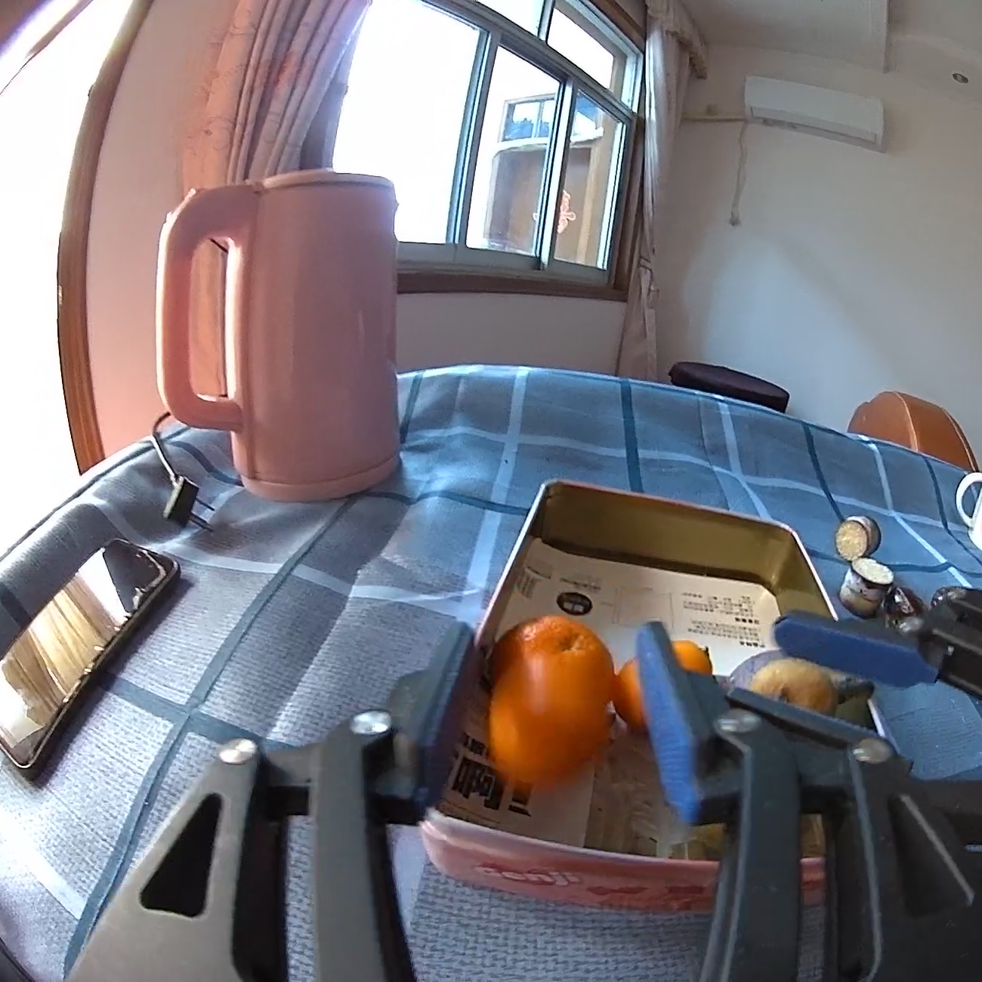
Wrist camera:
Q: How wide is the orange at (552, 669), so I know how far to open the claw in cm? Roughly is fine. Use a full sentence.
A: The orange at (552, 669) is approximately 4 centimetres in width.
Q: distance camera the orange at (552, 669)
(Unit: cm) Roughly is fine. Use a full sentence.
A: In this image, the depth of the orange at (552, 669) is roughly 15 centimetres.
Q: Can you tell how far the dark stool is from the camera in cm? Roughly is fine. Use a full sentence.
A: Measured from the camera, the dark stool is 201 centimetres away.
